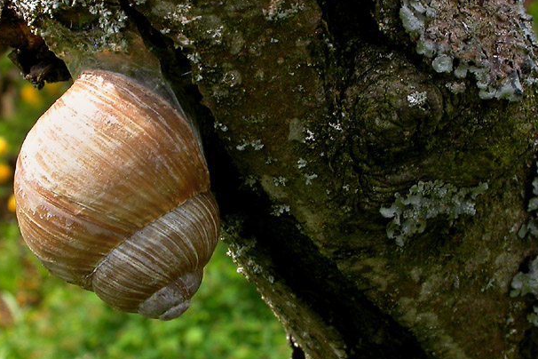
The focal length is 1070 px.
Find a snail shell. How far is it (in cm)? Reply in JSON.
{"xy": [117, 196], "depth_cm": 16.6}
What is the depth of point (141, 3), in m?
0.160
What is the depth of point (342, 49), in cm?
16.5
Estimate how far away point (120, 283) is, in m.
0.170
